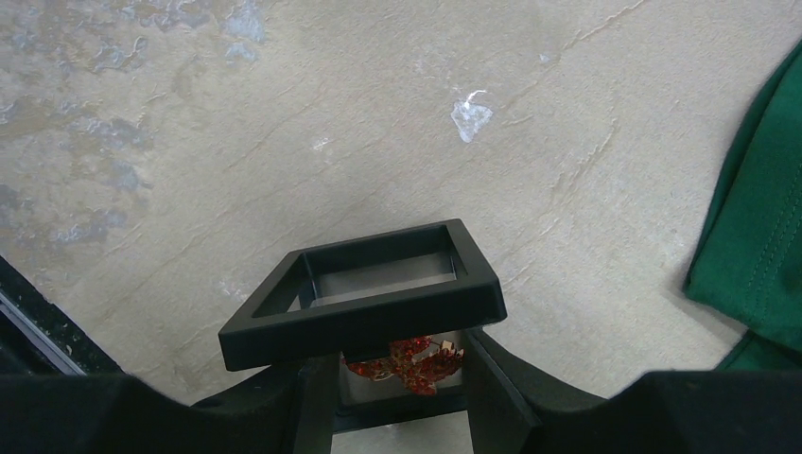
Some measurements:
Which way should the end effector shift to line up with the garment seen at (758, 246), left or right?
I'd say right.
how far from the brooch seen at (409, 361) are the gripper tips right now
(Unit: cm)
It measures 1.0 cm.
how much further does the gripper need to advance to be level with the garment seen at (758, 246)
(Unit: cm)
Looks like 2.7 cm.
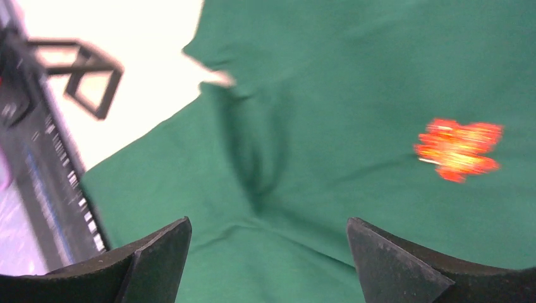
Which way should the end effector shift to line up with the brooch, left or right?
I'd say right.
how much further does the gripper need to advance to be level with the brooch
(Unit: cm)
Looks like 6.3 cm.
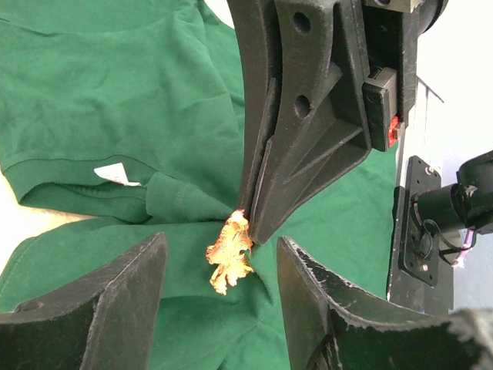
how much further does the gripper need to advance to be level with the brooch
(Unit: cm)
Looks like 0.8 cm.
